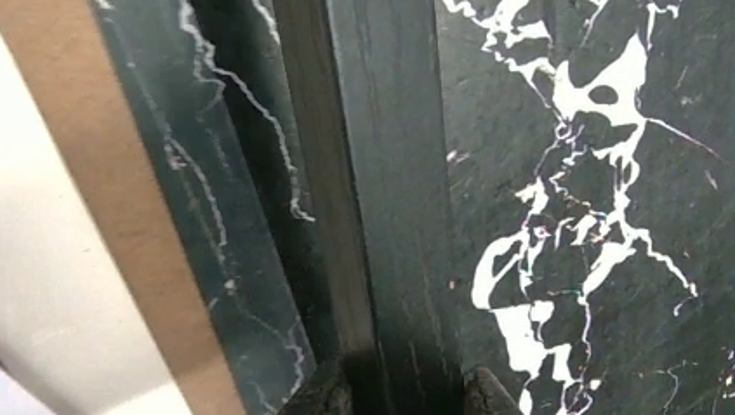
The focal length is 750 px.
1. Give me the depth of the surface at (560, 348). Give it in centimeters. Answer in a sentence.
The depth of the surface at (560, 348) is 21.0 cm.
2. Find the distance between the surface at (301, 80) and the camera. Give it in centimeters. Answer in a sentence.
The depth of the surface at (301, 80) is 12.4 cm.
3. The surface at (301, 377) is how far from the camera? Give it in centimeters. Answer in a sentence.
The depth of the surface at (301, 377) is 17.1 cm.
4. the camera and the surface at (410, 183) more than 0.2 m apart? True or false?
false
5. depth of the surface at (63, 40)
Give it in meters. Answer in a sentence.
Relative to the camera, the surface at (63, 40) sits at a depth of 0.122 m.
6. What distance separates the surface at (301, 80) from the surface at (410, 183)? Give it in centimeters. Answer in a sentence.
The surface at (410, 183) lies at a distance from the surface at (301, 80) of about 2.4 cm.
